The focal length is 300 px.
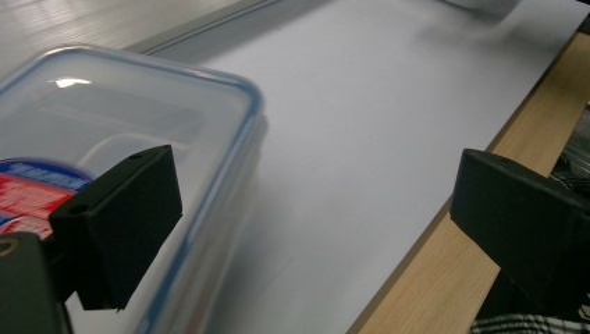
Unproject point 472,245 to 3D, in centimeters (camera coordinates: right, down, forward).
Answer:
(11.4, 5.0, 19.2)

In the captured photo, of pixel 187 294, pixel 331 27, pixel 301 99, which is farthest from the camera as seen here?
pixel 331 27

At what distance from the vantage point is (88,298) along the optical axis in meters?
0.06

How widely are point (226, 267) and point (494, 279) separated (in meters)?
0.16

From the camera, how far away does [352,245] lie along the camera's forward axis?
0.18 meters

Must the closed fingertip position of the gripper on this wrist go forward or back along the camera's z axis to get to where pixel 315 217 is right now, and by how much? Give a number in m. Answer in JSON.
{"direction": "forward", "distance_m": 0.073}

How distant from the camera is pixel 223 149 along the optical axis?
210 millimetres

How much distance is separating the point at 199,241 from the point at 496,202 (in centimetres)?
14.5

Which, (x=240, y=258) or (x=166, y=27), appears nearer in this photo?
(x=240, y=258)

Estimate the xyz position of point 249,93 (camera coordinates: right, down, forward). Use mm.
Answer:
(-37, -59, 245)

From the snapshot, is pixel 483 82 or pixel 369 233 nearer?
pixel 369 233

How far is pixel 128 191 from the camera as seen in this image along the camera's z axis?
0.235 feet

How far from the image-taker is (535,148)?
9.71 inches

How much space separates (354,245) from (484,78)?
0.22 metres

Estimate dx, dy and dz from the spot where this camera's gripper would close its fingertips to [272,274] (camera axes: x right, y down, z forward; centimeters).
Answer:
(-2.2, 5.6, 5.2)

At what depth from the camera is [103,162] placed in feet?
0.65

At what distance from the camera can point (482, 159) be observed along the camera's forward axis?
0.271ft

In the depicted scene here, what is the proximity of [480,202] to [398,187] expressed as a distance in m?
0.12

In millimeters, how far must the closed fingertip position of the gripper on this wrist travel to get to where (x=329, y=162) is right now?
100

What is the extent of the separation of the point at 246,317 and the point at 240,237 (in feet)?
0.14

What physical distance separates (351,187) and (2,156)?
227 millimetres

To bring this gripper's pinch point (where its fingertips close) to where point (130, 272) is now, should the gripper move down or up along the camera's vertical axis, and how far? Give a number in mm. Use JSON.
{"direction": "down", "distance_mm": 23}

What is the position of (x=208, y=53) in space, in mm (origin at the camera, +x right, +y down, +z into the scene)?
(-79, -103, 272)

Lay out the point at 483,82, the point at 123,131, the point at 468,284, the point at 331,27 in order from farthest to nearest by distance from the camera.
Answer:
the point at 331,27, the point at 483,82, the point at 123,131, the point at 468,284

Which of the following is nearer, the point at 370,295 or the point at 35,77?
the point at 370,295

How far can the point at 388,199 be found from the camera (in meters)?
0.20

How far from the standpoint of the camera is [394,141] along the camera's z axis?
0.23m
